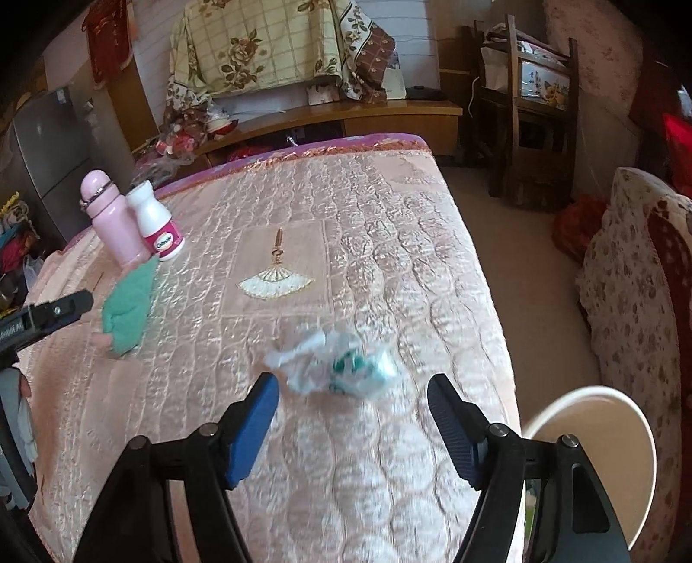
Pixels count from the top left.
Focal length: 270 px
**Estimate the true distance between the spot at pixel (161, 228) and the bed at pixel (389, 243). Measure in centimeters.**
28.2 centimeters

**Estimate the distance that separates the crumpled wrapper at pixel (337, 368) and the spot at pixel (279, 110). Measure in centimeters.**
162.8 centimeters

**Depth check: which is nearer the camera, the spot at pixel (352, 200) or the bed at pixel (389, 243)?**
the bed at pixel (389, 243)

**Range to the spot at pixel (308, 271) in centimeters?**
23.6 centimeters

**How far is the spot at pixel (420, 263) to the spot at pixel (308, 271) in centimeters?**
9.9 centimeters

**From this vantage point, how far off is the crumpled wrapper at pixel (337, 368) in centimeters?**
12.9 centimeters

